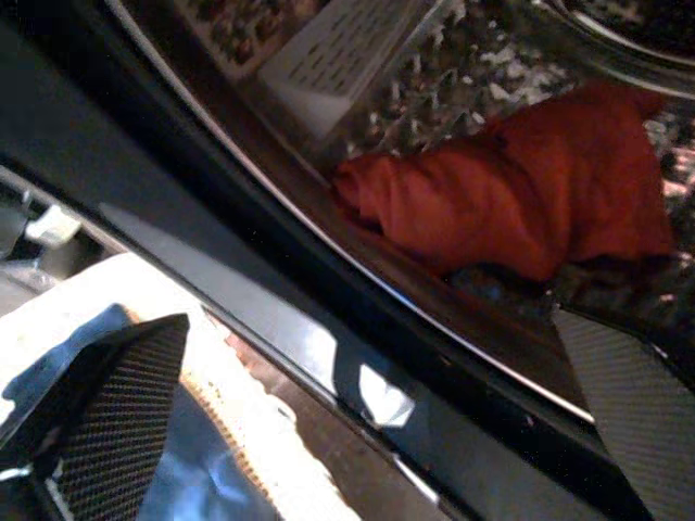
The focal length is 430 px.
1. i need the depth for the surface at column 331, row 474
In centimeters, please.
21.9 cm, roughly.
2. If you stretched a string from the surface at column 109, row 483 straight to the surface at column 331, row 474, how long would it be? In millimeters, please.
Just about 172 mm.
